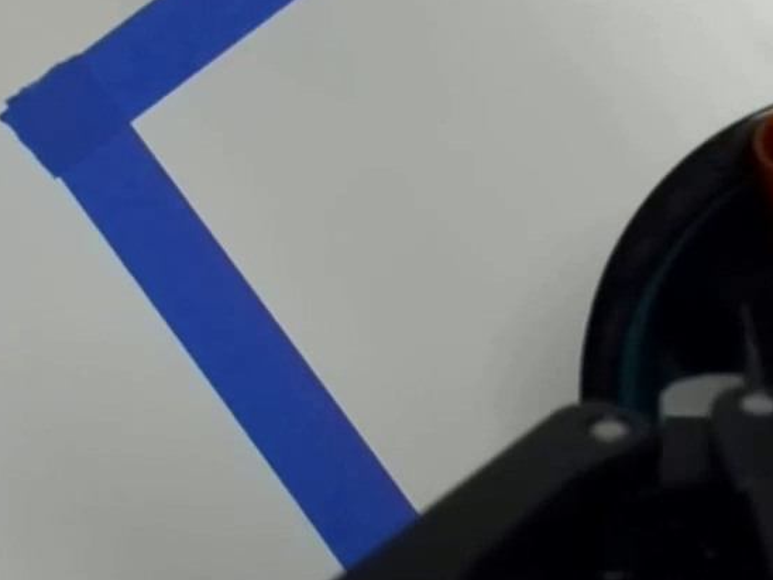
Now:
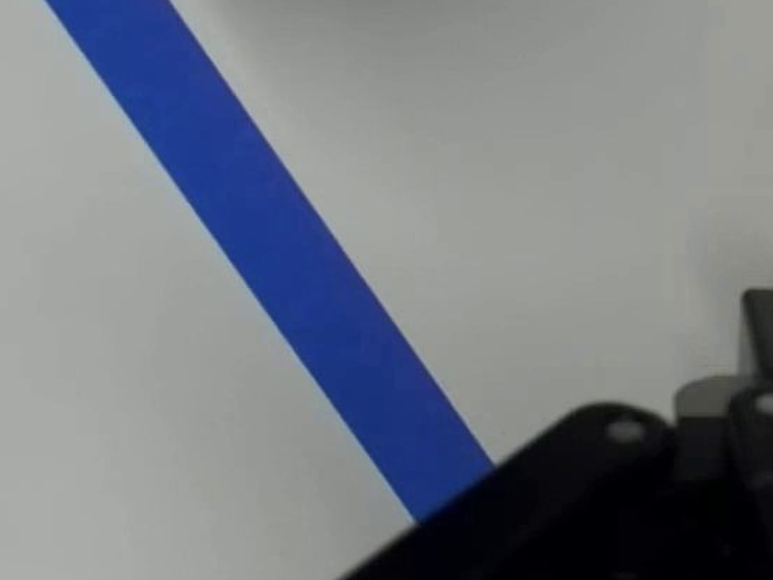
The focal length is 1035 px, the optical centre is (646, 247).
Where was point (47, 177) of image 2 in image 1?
out of view
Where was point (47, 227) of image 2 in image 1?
out of view
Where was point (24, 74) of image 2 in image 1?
out of view
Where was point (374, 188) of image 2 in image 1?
out of view
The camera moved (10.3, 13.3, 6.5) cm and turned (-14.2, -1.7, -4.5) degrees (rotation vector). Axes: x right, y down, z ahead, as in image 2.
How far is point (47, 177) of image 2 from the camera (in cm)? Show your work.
Same point in image 1: out of view, so can't triangulate
Estimated depth ≈ 23.5 cm
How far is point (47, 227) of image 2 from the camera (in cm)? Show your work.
Same point in image 1: out of view, so can't triangulate
Estimated depth ≈ 23.7 cm
